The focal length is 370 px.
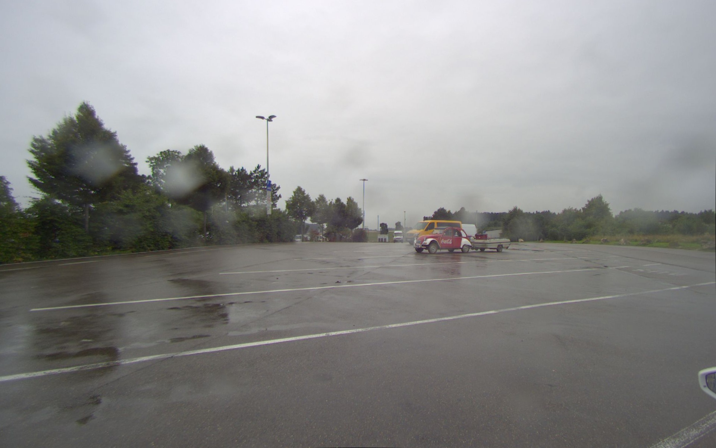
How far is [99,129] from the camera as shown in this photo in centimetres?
1699

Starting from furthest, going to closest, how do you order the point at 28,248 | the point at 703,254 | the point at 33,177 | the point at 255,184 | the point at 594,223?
the point at 594,223 → the point at 255,184 → the point at 703,254 → the point at 33,177 → the point at 28,248

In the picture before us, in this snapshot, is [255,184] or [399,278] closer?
[399,278]

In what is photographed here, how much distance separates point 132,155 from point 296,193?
33.3 m

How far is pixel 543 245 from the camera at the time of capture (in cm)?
2821

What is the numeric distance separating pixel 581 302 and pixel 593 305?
8.6 inches

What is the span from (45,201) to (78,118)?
12.2ft

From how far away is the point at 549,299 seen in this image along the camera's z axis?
7.70m

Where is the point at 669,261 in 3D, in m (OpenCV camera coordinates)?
(14.04, 1.50, 16.72)

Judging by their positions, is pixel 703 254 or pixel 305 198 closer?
pixel 703 254

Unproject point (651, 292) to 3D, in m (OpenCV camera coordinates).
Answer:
(7.12, 1.54, 8.98)

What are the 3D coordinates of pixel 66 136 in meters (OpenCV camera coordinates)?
(-12.30, -3.63, 15.38)

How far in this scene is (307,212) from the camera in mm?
38142

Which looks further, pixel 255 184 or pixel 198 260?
pixel 255 184

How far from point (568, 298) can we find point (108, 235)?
19.8 m

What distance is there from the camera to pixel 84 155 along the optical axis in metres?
15.8

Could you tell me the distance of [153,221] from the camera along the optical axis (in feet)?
63.4

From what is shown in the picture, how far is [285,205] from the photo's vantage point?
110 ft

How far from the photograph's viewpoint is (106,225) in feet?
57.8

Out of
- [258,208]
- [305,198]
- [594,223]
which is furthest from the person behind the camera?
[594,223]

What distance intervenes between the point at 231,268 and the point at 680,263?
18.5 m

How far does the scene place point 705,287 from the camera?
988 cm

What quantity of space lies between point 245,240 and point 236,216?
187 cm
